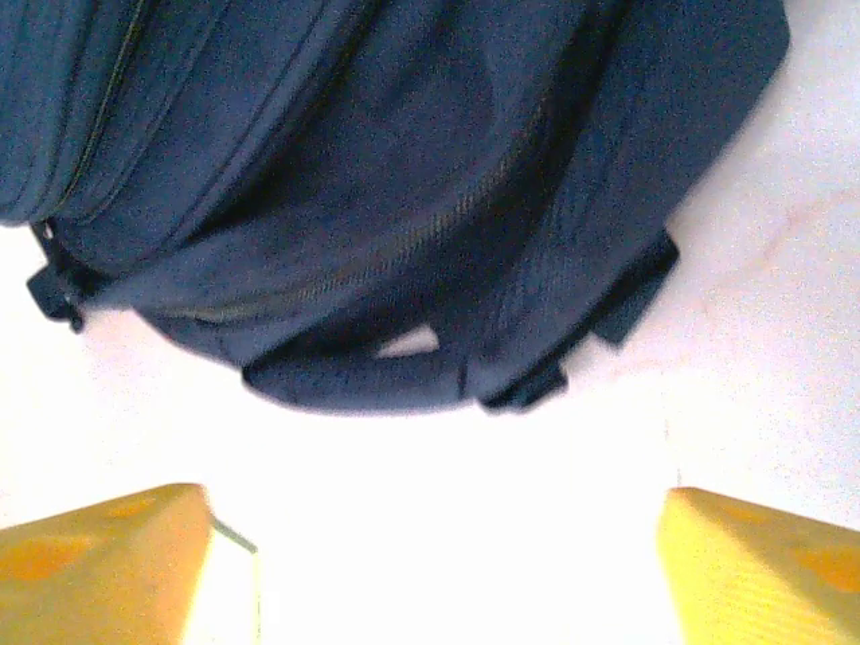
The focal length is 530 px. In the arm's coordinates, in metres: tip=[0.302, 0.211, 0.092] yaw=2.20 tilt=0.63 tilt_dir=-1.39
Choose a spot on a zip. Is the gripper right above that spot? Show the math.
Zip: pixel (359, 272)
Where the gripper would land: (577, 390)
Error right in the image ≈ -0.033 m
Error up in the image ≈ 0.039 m
Image right, in the arm's axes = (cos(yaw), sin(yaw)) = (cos(2.20), sin(2.20)) = (-0.589, 0.808)
Image up, in the arm's axes = (-sin(yaw), cos(yaw)) = (-0.808, -0.589)
Move = error right · image right + error up · image up = -0.033 · (-0.589, 0.808) + 0.039 · (-0.808, -0.589) = (-0.012, -0.050) m
Goal = tip + move = (0.302, 0.211) + (-0.012, -0.050) = (0.290, 0.161) m
Length of the move = √((-0.012)² + (-0.050)²) = 0.051 m
Lined up (within 0.02 m)? 0.051 ≥ 0.02, so no
